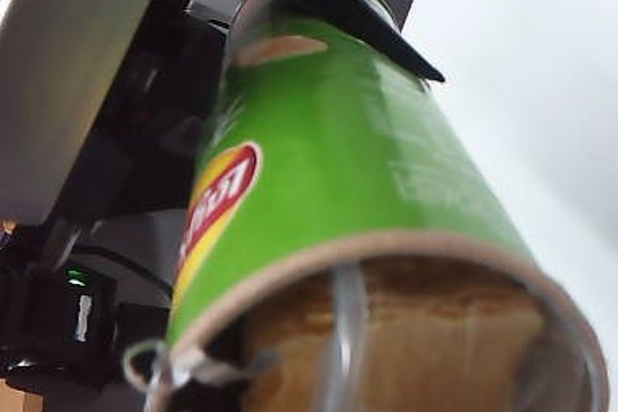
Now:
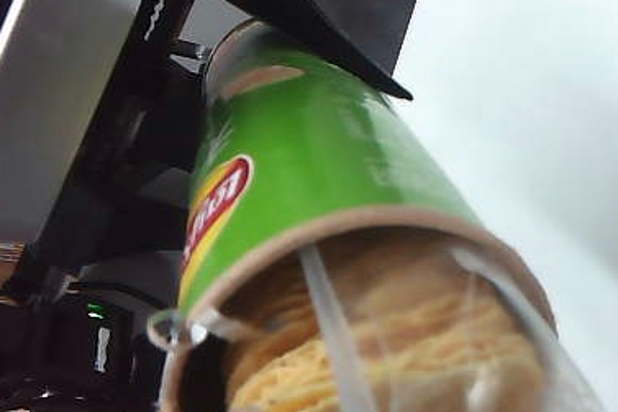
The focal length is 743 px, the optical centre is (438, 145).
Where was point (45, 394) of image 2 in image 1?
[20, 364]
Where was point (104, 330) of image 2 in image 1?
[85, 298]
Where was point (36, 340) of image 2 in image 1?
[14, 306]
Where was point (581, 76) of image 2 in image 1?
[604, 60]
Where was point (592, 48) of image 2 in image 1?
out of view
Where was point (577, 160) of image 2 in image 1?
[596, 149]
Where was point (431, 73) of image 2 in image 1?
[439, 46]
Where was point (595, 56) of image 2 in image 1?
out of view
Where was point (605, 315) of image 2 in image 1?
out of view
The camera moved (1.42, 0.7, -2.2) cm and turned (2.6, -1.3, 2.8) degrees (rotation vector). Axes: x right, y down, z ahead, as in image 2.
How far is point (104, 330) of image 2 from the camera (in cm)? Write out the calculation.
Same point in image 1: (85, 298)
Lens distortion: small
Corrected for the turn = (85, 298) rotated by (-2.6, 1.3, -2.8) degrees = (110, 348)
Disparity in y = 348 − 330 = 18 px
Pixels from centre = 348 − 145 = 203 px
Depth = (focal length × move down − pixels from centre × move ahead) / disparity = (743 × 0.7 − 203 × (-2.2)) / 18 = (520.1 − (-446.6)) / 18 = 966.7 / 18 = 53.7 cm
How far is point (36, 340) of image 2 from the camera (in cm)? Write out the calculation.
Same point in image 1: (14, 306)
Lens distortion: small
Corrected for the turn = (14, 306) rotated by (-2.6, 1.3, -2.8) degrees = (40, 360)
Disparity in y = 360 − 340 = 20 px
Pixels from centre = 360 − 145 = 215 px
Depth = (focal length × move down − pixels from centre × move ahead) / disparity = (743 × 0.7 − 215 × (-2.2)) / 20 = (520.1 − (-473)) / 20 = 993.1 / 20 = 49.7 cm
